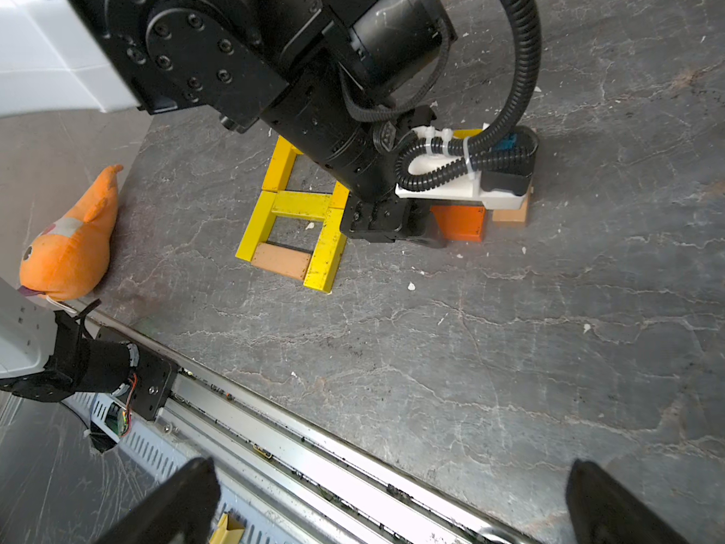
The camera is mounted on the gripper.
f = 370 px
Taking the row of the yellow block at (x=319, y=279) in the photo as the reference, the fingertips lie below it.
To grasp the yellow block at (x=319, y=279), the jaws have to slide left.
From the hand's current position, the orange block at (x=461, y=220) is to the right.
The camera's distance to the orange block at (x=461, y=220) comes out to 34.9 centimeters.
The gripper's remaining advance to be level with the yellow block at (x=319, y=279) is 29.1 centimeters.
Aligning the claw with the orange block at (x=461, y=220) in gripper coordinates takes 5.8 centimeters to the right and 3.0 centimeters down.
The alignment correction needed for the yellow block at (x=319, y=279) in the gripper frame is 8.8 centimeters to the left and 10.2 centimeters down.
